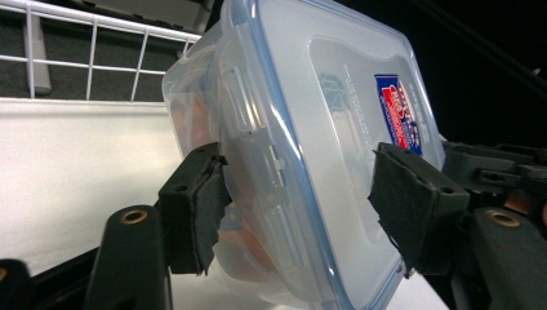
(1) Which has the lower depth value, the surface at 1,182 or the surface at 481,180?
Solution: The surface at 1,182 is nearer.
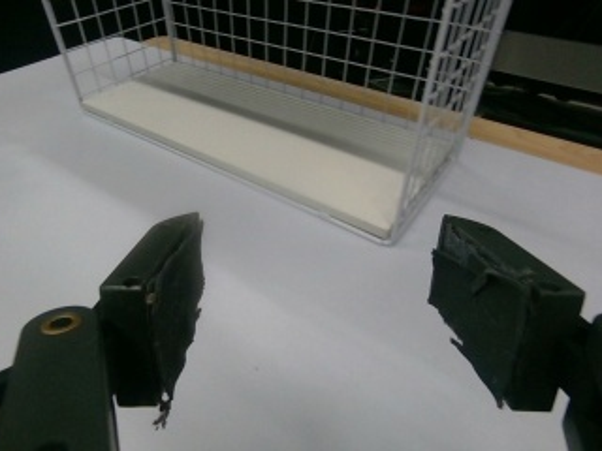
(2) Which has the lower depth value, the surface at 145,128 or the surface at 196,359?
Solution: The surface at 196,359 is nearer.
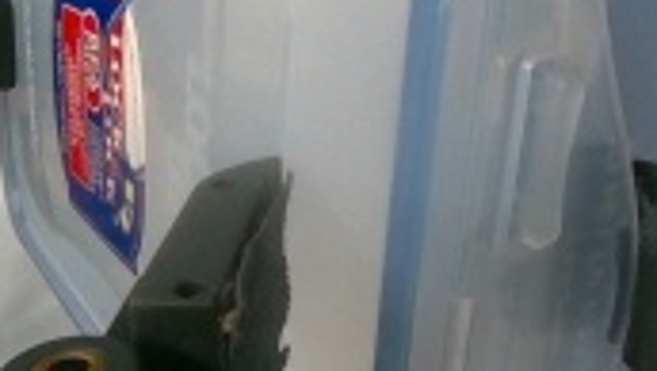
(3) Which has the lower depth value, the surface at 548,185 or the surface at 93,166?
Solution: The surface at 548,185 is nearer.
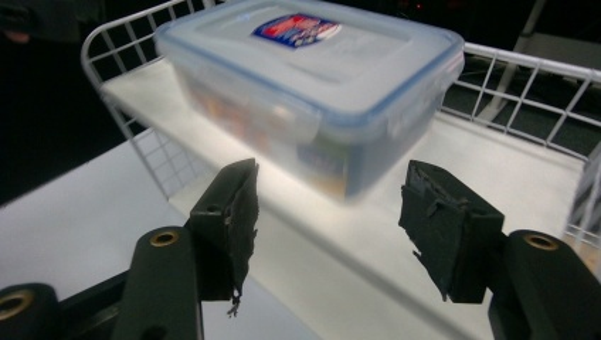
(4) Which has the lower depth value, the surface at 467,271 or the surface at 397,269?
Solution: The surface at 467,271 is nearer.
